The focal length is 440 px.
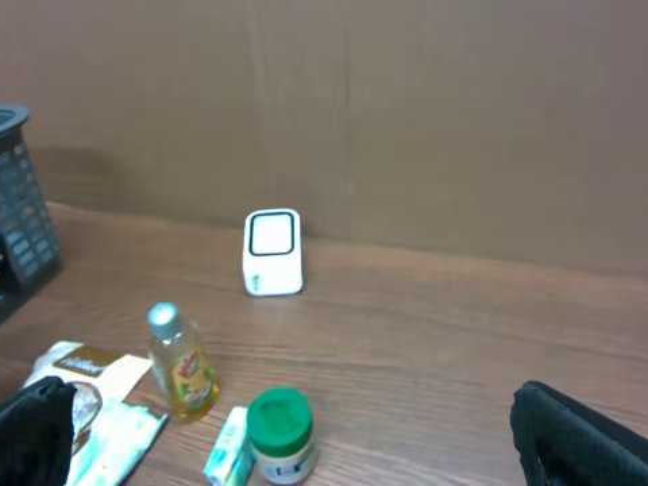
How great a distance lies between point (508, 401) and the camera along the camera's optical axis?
0.532 metres

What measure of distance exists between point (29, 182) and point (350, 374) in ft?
1.870

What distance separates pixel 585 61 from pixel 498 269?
1.053ft

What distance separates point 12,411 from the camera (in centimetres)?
7.3

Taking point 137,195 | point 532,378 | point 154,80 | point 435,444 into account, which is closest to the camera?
point 435,444

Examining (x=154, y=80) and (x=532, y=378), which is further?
(x=154, y=80)

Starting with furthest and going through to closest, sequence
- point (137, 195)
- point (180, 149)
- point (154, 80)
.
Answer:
point (137, 195) → point (180, 149) → point (154, 80)

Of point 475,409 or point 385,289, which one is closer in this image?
point 475,409

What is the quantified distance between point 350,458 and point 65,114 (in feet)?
2.638

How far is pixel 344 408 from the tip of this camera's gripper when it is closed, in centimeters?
47.0

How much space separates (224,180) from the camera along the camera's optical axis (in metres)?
0.803

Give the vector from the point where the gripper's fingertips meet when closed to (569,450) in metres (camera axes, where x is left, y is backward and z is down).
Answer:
(-0.047, 0.017, 0.002)

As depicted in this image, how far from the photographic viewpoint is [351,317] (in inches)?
25.66

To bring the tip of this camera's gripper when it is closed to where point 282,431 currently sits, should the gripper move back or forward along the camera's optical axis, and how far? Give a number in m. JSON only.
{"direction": "forward", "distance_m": 0.330}

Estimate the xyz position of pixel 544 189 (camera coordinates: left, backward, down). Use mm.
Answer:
(-322, -652, -78)

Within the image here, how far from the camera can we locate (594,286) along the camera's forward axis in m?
0.678

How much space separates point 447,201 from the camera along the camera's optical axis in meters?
0.706

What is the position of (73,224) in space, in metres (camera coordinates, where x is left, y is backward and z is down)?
(0.531, -0.900, -0.039)

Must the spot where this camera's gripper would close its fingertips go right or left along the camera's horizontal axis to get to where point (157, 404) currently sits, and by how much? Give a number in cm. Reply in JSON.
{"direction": "left", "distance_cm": 20.8}

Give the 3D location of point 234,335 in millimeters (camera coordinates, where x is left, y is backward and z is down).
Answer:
(132, -635, 135)

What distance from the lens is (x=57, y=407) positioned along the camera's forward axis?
3.40 inches

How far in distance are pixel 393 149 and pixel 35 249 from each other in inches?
23.82

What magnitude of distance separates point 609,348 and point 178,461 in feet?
1.827

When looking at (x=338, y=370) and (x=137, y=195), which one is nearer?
(x=338, y=370)

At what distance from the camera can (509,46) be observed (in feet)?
1.827

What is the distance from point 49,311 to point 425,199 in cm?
64.0

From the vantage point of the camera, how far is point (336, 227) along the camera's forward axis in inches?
31.26
